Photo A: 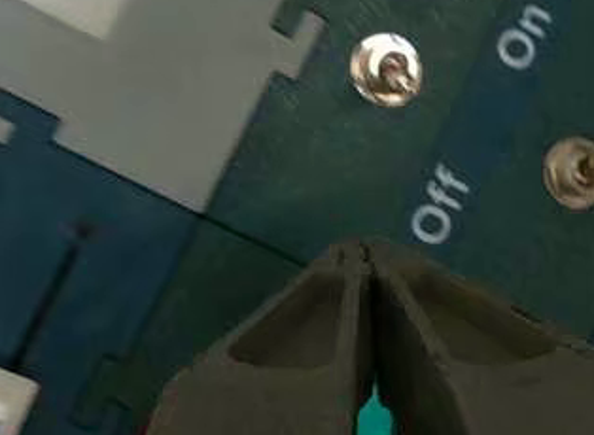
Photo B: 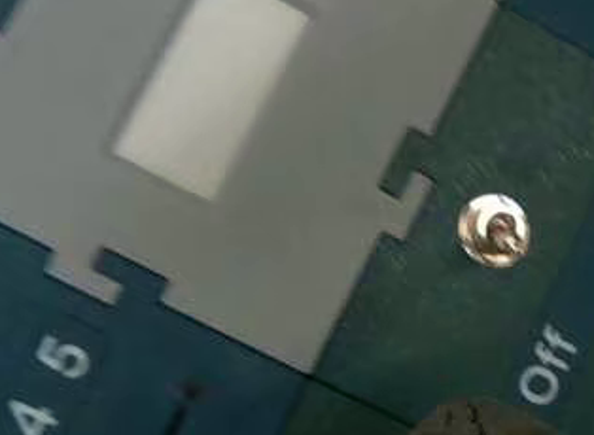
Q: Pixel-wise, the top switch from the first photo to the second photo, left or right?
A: Right
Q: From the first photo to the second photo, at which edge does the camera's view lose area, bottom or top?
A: Bottom
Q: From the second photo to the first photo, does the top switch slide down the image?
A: No
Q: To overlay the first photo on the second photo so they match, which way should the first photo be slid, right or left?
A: Right
